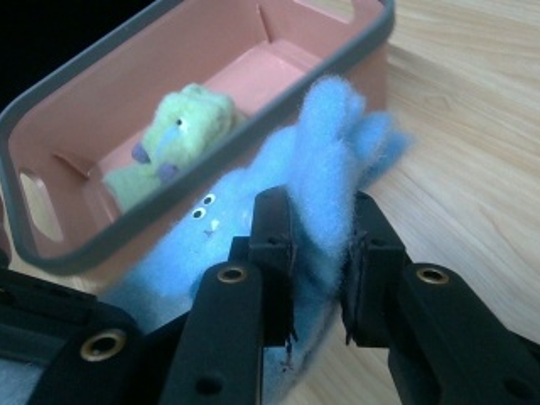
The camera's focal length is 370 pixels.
[INFO] distance the surface at (404, 161) to the pink bin at (196, 181): 0.148 m
[INFO] depth of the surface at (399, 70): 0.305 m
[INFO] lens-to-green toy at (178, 130) distance: 0.275 m
[INFO] the pink bin at (196, 181) distance from viewpoint: 0.198 m
